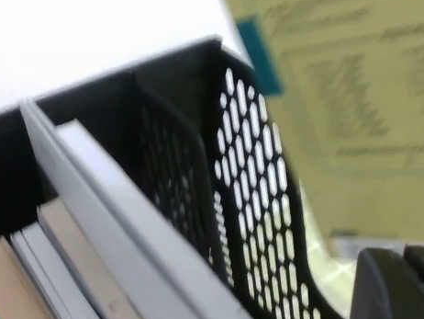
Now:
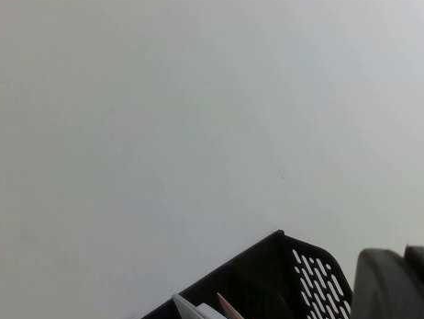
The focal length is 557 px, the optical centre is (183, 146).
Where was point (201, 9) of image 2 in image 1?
out of view
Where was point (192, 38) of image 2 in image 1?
out of view
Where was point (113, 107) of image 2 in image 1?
out of view
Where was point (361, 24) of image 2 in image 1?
out of view
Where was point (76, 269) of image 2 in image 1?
out of view
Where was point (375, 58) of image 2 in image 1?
out of view
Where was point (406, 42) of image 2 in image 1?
out of view
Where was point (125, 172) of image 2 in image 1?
out of view
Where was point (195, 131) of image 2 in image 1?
out of view
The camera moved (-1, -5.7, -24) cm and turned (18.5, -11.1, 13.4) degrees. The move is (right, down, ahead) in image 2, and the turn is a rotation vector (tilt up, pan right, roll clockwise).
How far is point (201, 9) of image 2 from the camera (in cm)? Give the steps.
In image 1: out of view, so can't triangulate
Estimated depth: about 59.4 cm
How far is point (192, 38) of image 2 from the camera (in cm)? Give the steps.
In image 1: out of view, so can't triangulate
Estimated depth: about 59.3 cm
